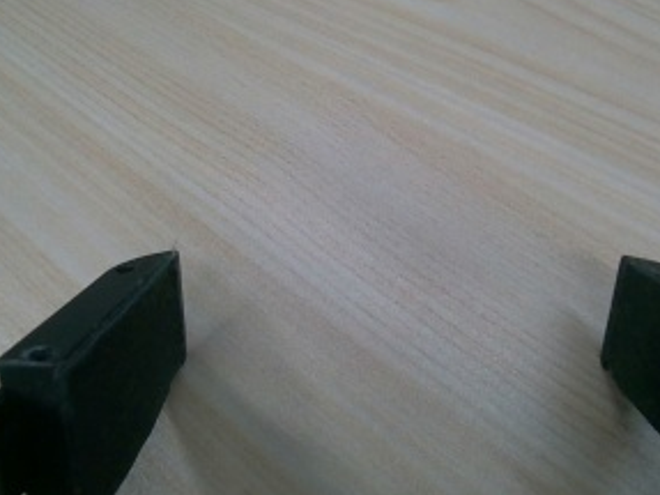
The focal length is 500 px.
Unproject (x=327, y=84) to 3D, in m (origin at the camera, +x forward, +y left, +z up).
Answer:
(0.136, 0.000, 0.045)

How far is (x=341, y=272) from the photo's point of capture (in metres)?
0.110

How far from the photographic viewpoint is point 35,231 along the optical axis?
0.384 feet

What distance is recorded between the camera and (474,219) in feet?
0.380

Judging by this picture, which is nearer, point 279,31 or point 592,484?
point 592,484

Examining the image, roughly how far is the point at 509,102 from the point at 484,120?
0.010m

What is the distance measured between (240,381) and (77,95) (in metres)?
0.092

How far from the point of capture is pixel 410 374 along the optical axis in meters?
0.100

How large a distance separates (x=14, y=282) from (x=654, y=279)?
124 mm

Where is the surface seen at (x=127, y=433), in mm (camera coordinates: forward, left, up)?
(69, 28, -25)

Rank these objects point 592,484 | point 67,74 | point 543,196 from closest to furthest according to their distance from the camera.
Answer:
point 592,484 → point 543,196 → point 67,74

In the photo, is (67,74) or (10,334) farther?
(67,74)

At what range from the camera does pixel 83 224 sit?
0.118 meters

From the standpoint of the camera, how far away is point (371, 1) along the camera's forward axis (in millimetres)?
152

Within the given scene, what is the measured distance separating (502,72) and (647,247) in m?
0.060

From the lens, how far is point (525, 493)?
89 millimetres

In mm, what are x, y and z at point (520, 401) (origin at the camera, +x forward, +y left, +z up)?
(97, -37, -30)

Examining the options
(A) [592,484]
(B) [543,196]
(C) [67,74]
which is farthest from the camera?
(C) [67,74]

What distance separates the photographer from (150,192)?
12.1 cm

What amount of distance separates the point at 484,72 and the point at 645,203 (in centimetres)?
5.4

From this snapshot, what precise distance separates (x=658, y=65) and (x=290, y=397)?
135 mm

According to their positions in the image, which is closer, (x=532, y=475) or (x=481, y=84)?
(x=532, y=475)

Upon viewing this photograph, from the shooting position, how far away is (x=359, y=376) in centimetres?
10.0
